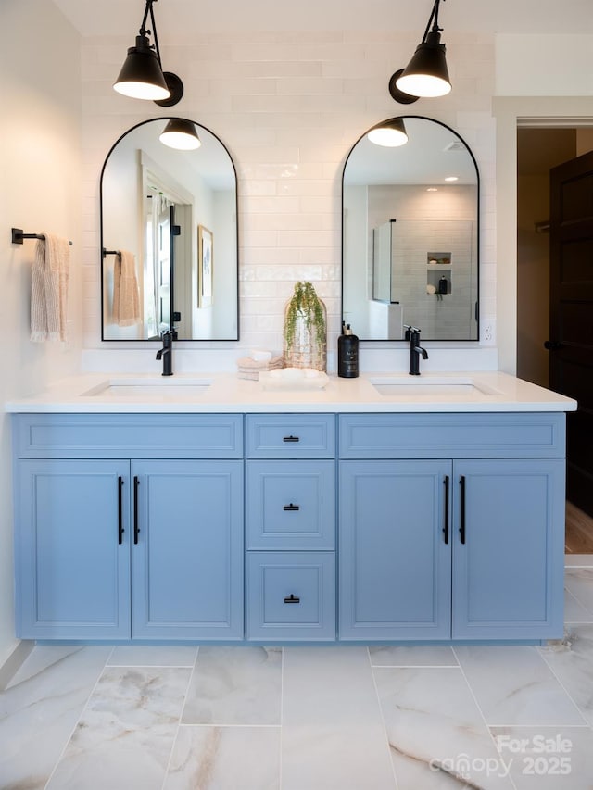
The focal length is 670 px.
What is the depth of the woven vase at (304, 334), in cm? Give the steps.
Endpoints: (320, 299), (320, 371)
Physical span: about 31.1 cm
Apparent span = 371 - 299 = 72 px
Distance = focal length * physical span / apparent span = 670 * 31.1 / 72 = 289.4 cm
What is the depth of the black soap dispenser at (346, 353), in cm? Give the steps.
Endpoints: (348, 324), (348, 379)
Physical span: about 23.5 cm
Apparent span = 379 - 324 = 55 px
Distance = focal length * physical span / apparent span = 670 * 23.5 / 55 = 286.3 cm
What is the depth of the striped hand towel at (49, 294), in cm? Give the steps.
Endpoints: (52, 235), (47, 341)
Physical span: about 37.7 cm
Apparent span = sqrt((52 - 47)^2 + (341 - 235)^2) = 106 px
Distance = focal length * physical span / apparent span = 670 * 37.7 / 106 = 238.3 cm
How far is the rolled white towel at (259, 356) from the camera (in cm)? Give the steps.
Endpoints: (249, 355), (272, 356)
Physical span: about 10.0 cm
Apparent span = sqrt((272 - 249)^2 + (356 - 355)^2) = 23 px
Distance = focal length * physical span / apparent span = 670 * 10.0 / 23 = 291.3 cm
